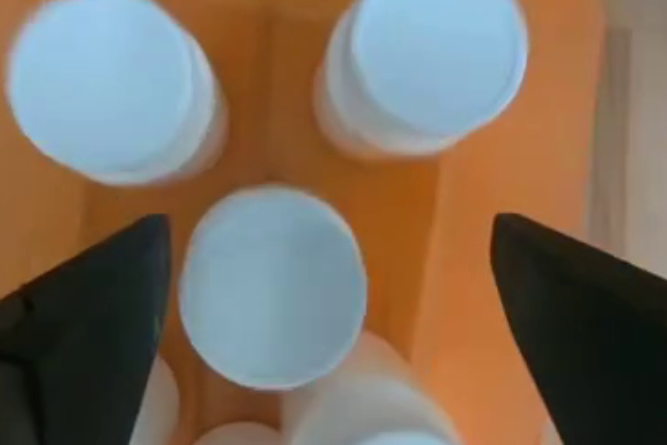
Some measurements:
In this image, the white cap seen at <276, 274> sits on the gripper's left.
The vertical component of the white cap seen at <276, 274>'s offset from the gripper axis, in the wrist image, is 6 mm down.
